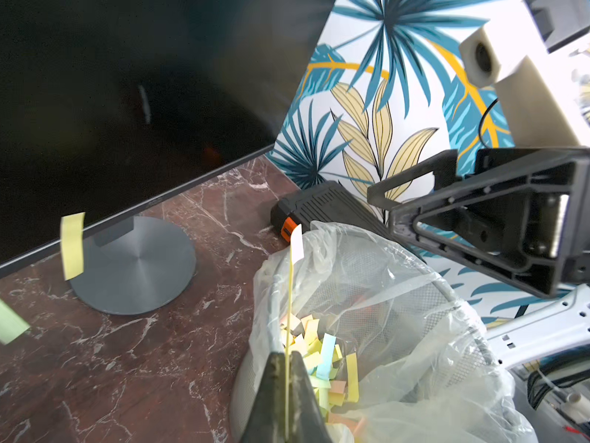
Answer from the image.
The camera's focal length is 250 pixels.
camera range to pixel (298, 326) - 41 centimetres
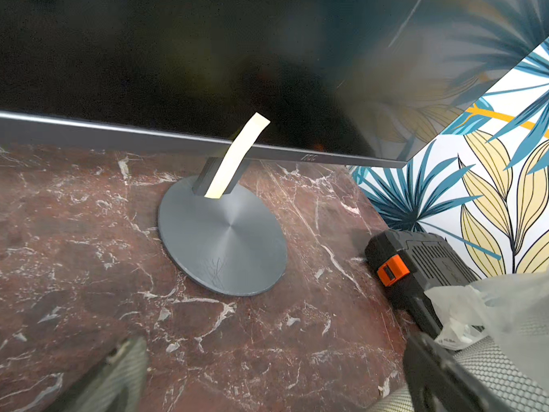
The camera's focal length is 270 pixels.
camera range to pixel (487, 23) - 26 centimetres
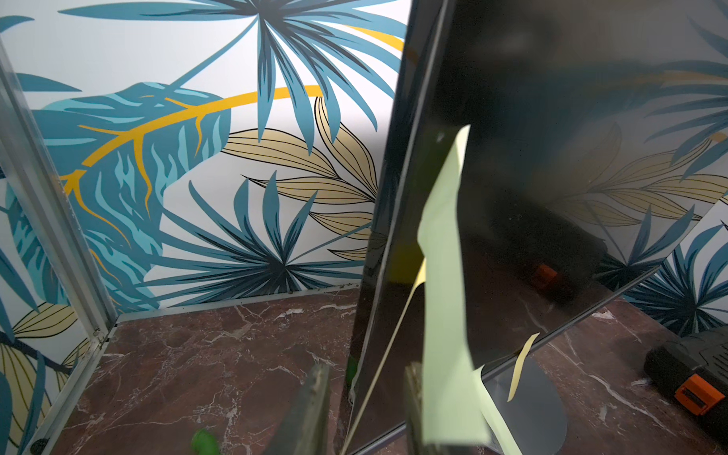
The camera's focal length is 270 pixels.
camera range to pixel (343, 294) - 59 centimetres
